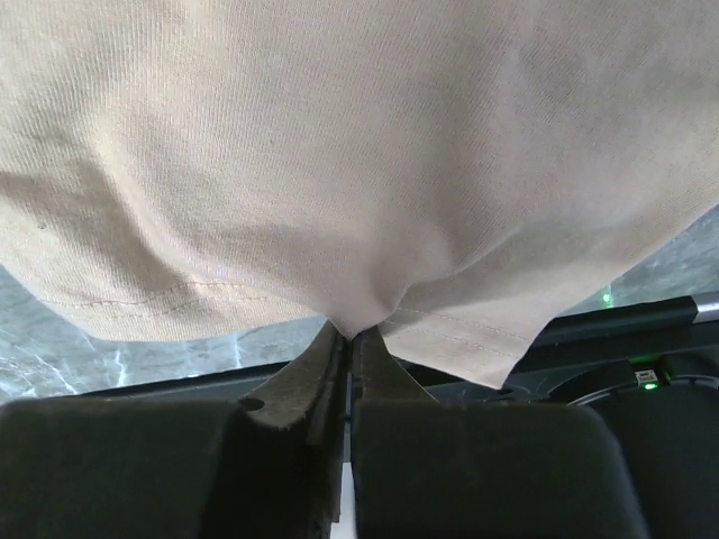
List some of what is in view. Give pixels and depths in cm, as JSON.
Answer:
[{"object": "tan cloth", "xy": [338, 168], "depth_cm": 10.1}]

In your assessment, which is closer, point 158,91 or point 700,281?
point 158,91

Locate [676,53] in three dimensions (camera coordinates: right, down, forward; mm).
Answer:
(59, -41, 83)

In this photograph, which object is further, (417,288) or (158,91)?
(417,288)

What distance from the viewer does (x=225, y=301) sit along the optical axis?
130mm

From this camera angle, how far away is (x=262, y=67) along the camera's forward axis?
8.3 cm

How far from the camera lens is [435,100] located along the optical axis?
90 mm

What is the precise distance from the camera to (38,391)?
18.0 cm

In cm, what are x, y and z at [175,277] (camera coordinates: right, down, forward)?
(-5.4, 0.3, 12.3)

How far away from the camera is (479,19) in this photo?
0.256ft

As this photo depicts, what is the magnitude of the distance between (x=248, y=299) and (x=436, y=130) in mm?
73

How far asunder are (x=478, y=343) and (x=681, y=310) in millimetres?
73

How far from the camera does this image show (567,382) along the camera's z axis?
0.575 ft

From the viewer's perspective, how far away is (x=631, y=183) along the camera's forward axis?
0.340ft

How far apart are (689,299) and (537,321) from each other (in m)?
0.057

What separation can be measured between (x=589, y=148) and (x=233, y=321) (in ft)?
0.351

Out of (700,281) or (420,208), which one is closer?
(420,208)

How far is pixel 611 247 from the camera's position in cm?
12.1
